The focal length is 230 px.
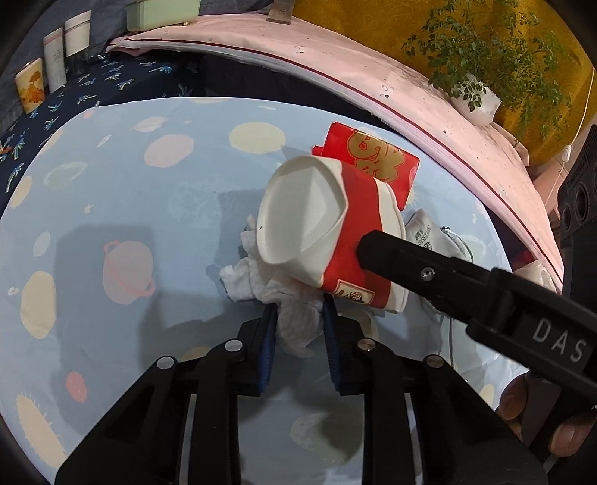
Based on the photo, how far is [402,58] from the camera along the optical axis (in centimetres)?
62.0

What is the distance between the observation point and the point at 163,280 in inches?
4.47

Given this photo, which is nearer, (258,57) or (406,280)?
(406,280)

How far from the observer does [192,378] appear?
63 mm

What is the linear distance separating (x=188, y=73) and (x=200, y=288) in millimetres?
513

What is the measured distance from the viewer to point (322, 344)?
0.12 m

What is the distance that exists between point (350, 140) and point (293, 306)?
0.12 meters

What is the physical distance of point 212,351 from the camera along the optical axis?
0.236 feet

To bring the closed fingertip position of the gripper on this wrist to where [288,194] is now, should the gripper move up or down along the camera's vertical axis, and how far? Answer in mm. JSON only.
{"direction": "up", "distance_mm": 57}

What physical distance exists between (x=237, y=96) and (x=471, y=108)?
64.7 centimetres

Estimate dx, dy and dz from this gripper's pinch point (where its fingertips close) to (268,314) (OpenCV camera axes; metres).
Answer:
(-0.013, -0.002, -0.031)

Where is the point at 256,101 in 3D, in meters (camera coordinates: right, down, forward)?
(-0.051, -0.165, 0.230)

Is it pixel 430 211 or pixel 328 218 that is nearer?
pixel 328 218

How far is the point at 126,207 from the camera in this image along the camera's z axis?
12.9cm

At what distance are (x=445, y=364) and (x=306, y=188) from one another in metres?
0.09

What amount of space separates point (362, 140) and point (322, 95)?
193 millimetres

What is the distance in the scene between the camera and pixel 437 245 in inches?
7.17

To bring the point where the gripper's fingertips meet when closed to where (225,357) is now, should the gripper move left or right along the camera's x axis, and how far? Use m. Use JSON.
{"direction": "left", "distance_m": 0.025}

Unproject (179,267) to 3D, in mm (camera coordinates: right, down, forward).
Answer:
(-70, 15, 120)

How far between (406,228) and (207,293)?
0.16 meters

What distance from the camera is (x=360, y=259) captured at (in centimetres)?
10.3

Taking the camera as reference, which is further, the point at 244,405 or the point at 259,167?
the point at 259,167

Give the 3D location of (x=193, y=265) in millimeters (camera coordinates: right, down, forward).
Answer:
(-62, 14, 123)

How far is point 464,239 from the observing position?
0.684ft

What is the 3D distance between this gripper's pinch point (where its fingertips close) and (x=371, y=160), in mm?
118

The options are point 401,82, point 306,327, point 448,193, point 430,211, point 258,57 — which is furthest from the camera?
point 401,82

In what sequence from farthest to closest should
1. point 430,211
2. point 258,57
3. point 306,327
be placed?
point 258,57 > point 430,211 > point 306,327
